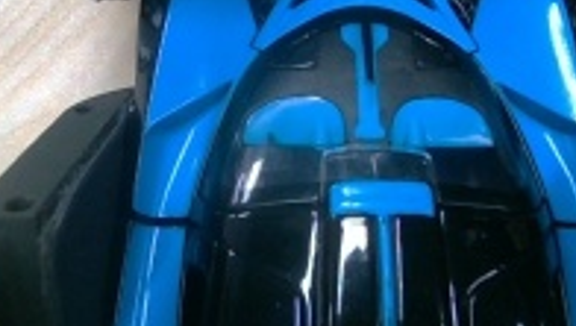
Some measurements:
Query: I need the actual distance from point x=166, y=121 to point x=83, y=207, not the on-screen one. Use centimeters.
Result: About 1.5 cm.
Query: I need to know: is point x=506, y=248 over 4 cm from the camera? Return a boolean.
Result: True
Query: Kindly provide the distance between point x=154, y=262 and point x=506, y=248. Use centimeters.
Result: About 3.9 cm.
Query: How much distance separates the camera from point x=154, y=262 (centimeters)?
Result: About 7.4 cm.
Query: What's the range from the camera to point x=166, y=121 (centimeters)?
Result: About 7.9 cm.
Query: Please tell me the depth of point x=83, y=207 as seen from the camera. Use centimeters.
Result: About 7.1 cm.
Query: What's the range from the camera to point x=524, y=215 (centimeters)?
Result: About 7.3 cm.
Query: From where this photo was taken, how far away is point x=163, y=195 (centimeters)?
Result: About 7.6 cm.
